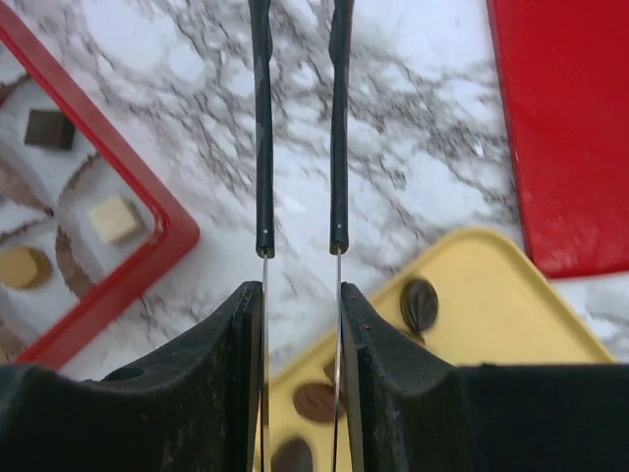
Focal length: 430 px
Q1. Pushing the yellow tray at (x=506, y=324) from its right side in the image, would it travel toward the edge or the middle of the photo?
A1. the middle

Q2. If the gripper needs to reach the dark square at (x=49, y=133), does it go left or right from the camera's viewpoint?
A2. left

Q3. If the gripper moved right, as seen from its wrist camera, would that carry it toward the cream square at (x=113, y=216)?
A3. no

